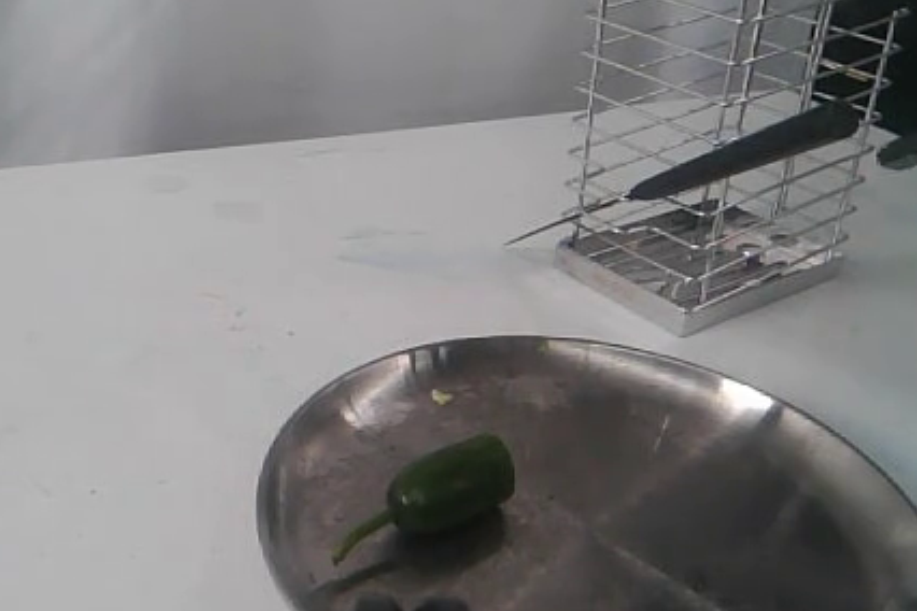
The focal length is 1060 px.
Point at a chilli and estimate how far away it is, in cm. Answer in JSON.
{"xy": [450, 482], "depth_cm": 39.3}
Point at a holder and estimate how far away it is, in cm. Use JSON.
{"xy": [700, 248], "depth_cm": 61.4}
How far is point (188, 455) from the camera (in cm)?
43.5
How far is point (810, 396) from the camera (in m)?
0.514
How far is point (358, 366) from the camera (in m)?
0.477
